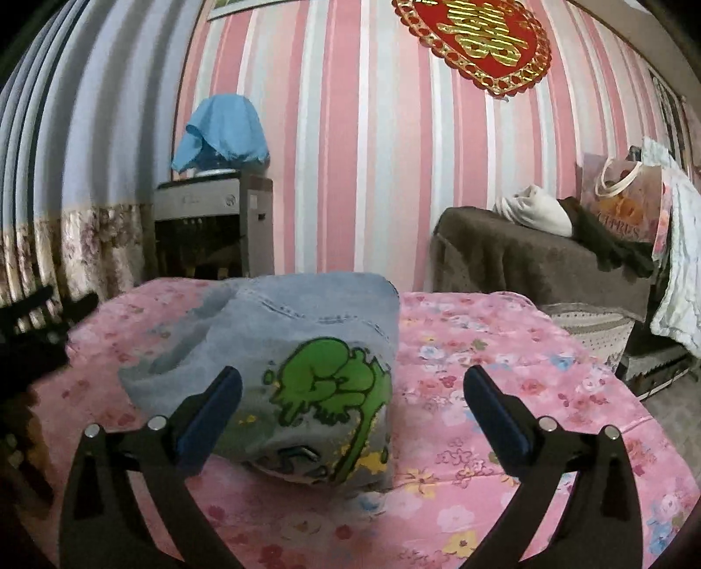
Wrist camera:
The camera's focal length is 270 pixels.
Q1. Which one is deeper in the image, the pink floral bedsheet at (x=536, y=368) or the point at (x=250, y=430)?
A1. The pink floral bedsheet at (x=536, y=368) is more distant.

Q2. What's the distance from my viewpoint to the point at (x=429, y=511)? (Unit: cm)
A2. The point at (x=429, y=511) sits about 13.0 centimetres away.

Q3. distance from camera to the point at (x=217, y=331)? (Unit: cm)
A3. 20.9 centimetres or so.

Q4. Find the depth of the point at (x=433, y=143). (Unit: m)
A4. 0.896 metres from the camera.

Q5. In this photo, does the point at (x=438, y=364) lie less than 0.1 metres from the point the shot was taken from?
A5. No.

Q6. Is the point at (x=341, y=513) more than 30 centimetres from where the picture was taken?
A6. No.

